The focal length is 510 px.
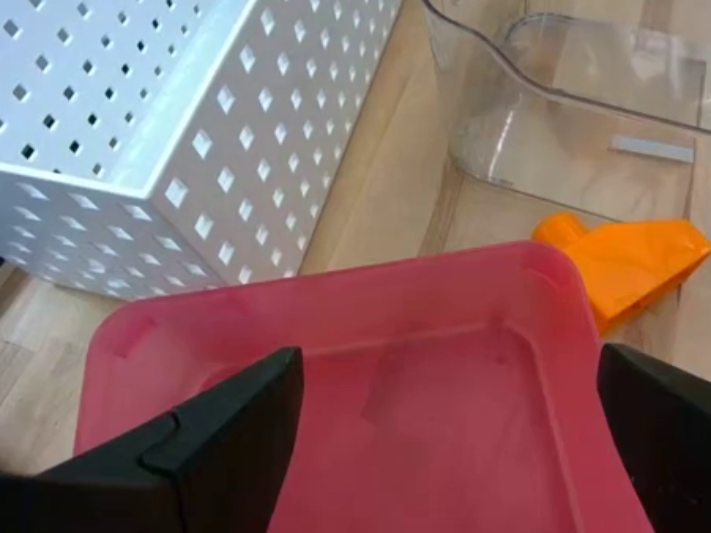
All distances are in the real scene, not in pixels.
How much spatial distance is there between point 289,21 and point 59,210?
0.12 m

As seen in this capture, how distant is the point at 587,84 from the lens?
302 millimetres

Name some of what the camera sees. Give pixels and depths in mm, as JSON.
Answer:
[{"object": "pink tray", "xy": [371, 380], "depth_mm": 243}]

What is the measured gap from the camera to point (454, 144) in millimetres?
299

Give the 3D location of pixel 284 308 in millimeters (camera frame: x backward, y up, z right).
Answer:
(-218, -18, -29)

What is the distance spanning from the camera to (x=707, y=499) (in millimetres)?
68

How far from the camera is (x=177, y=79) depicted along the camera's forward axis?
35.5 cm

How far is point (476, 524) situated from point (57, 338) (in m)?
0.23

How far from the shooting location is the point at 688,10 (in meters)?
0.32

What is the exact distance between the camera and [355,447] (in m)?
0.23

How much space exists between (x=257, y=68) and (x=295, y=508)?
7.20 inches

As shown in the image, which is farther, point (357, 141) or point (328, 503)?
point (357, 141)

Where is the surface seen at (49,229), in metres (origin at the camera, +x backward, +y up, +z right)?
(-0.212, 0.014, -0.119)

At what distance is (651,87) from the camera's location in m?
0.29

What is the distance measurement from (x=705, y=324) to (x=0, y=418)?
347 mm

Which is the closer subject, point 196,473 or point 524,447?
point 196,473

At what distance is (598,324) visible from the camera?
21.3cm

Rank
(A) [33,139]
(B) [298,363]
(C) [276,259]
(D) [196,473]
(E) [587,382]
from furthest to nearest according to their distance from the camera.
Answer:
(A) [33,139] → (C) [276,259] → (E) [587,382] → (B) [298,363] → (D) [196,473]
